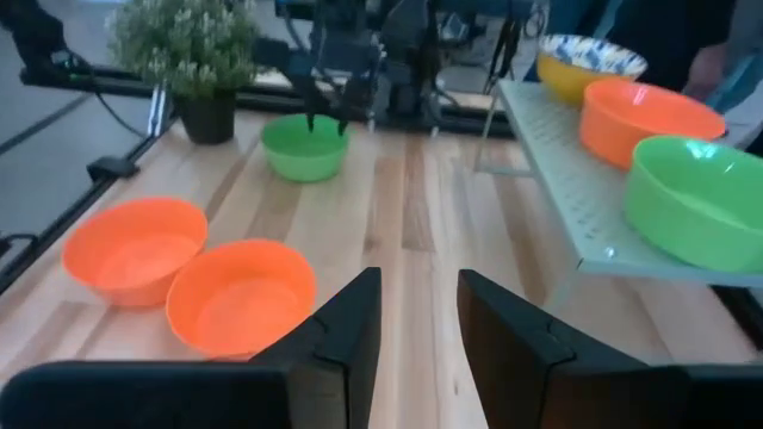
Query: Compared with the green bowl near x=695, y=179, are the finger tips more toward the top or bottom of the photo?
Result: bottom
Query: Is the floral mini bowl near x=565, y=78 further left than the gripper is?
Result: no
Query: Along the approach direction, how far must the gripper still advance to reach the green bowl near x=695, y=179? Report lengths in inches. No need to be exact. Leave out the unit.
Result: 8
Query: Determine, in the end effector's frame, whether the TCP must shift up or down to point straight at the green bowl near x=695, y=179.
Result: down
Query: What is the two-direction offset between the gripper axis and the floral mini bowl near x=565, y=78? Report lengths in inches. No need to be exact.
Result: right by 7 and up by 2
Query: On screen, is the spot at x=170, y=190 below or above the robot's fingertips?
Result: above
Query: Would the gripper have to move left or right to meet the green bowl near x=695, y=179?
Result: right
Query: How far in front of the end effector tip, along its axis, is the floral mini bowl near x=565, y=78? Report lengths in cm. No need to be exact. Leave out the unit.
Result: 35
